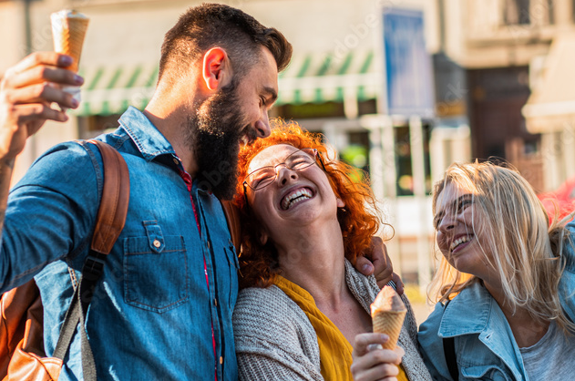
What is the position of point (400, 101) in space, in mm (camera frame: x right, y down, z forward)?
(1263, -993, 10327)

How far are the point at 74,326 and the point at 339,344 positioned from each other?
31.1 inches

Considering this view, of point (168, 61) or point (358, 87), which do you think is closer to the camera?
point (168, 61)

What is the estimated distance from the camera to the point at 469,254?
268 cm

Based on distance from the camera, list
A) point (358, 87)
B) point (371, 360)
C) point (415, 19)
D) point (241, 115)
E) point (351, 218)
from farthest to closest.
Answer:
point (358, 87) → point (415, 19) → point (351, 218) → point (241, 115) → point (371, 360)

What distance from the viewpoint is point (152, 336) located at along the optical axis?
2.16 m

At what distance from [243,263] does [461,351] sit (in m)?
0.68

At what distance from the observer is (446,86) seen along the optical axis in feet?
58.7

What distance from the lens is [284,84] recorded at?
58.8ft

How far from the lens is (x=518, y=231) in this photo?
8.70ft

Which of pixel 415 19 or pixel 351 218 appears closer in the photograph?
pixel 351 218

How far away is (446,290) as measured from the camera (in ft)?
9.55

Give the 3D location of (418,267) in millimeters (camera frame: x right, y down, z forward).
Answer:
(1908, 1119, 13497)

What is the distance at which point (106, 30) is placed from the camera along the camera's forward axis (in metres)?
19.4

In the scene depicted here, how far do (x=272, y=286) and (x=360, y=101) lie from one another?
15.9m

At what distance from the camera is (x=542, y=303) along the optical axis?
264 centimetres

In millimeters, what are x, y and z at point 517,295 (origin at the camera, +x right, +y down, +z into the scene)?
(653, 299, 2637)

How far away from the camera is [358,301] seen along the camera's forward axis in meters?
2.81

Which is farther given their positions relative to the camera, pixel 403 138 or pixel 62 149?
pixel 403 138

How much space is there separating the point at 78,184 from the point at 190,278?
0.37m

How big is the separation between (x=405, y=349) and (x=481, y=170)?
0.57 meters

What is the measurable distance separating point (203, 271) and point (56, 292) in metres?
0.35

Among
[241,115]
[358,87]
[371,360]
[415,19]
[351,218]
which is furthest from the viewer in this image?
[358,87]
